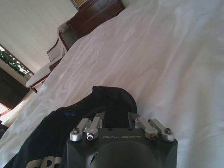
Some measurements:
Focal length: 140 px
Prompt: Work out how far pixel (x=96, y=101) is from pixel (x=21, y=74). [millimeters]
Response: About 5414 mm.

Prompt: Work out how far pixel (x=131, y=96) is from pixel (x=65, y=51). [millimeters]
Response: About 2855 mm.

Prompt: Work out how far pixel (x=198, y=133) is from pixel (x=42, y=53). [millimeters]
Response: About 4100 mm.

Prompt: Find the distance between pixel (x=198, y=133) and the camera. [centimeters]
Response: About 18.6 cm.

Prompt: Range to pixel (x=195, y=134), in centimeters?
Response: About 18.7 cm.

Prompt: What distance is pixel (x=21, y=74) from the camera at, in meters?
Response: About 4.784 m.

